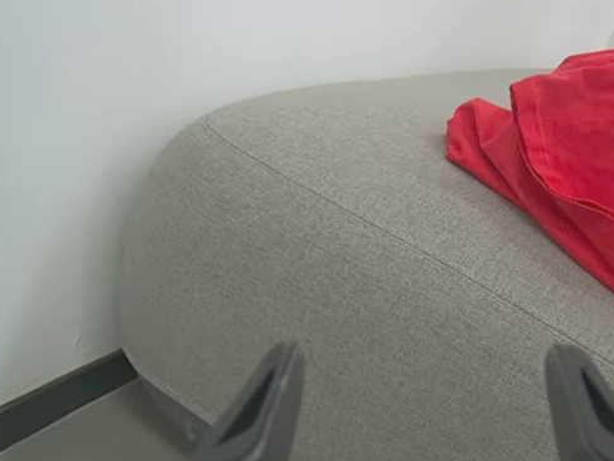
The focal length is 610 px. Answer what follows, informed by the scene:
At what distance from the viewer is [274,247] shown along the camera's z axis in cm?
43.3

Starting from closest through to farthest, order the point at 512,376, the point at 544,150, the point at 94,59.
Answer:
the point at 512,376 < the point at 544,150 < the point at 94,59

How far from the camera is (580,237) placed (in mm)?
383

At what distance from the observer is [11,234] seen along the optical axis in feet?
1.615

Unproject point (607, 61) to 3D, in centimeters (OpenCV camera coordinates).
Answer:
(21.1, -12.1, 42.1)

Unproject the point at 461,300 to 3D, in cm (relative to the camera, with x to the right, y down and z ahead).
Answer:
(9.8, 4.4, 37.5)

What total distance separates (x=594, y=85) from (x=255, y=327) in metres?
0.295

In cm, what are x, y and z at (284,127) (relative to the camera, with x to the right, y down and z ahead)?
(-1.4, -7.5, 48.5)

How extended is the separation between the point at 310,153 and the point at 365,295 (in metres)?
0.119

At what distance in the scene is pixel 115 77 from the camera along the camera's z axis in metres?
0.501

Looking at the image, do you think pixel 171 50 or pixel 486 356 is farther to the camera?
pixel 171 50

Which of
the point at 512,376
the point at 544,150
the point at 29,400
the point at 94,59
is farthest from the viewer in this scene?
the point at 29,400

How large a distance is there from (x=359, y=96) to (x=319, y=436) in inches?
12.32

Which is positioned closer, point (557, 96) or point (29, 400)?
point (557, 96)

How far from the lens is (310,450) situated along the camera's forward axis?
0.446 m

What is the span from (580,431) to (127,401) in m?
0.608

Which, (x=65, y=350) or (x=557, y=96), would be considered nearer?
(x=557, y=96)

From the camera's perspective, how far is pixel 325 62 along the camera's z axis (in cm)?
69.7

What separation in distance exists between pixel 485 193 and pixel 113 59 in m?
0.287

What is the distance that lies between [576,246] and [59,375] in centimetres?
47.6

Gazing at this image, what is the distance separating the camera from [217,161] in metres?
0.471

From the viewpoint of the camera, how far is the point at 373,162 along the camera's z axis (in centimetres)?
45.4

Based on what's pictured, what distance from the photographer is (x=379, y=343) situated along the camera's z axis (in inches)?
15.55
